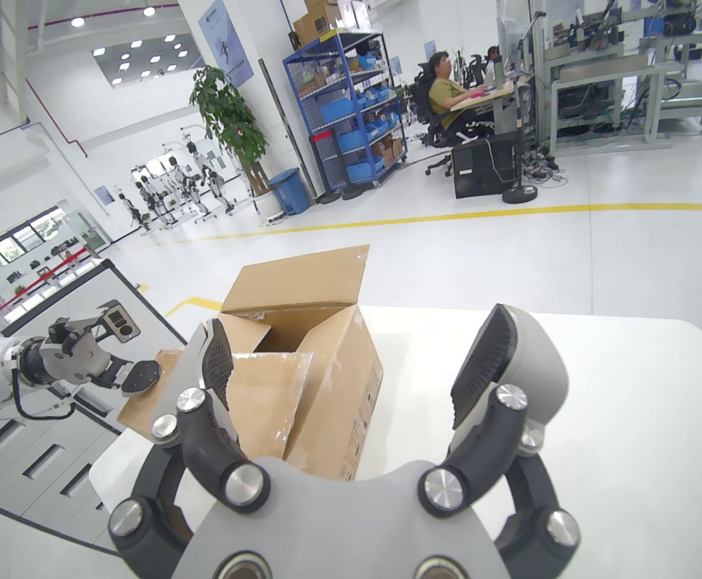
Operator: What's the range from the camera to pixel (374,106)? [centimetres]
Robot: 291.2 cm
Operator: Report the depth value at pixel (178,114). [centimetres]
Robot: 513.2 cm
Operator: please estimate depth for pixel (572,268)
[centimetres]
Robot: 136.8 cm
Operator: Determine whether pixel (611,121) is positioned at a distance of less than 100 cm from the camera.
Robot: No
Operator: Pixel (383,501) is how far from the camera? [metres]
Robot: 0.060 m
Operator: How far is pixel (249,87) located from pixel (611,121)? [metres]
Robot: 3.745 m
